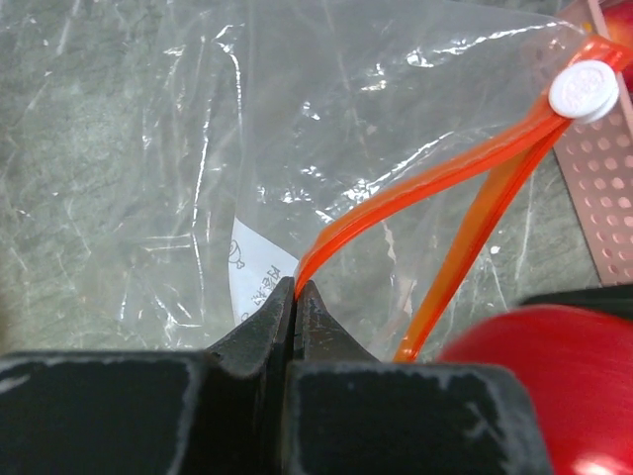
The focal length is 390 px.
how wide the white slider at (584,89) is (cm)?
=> around 1.7 cm
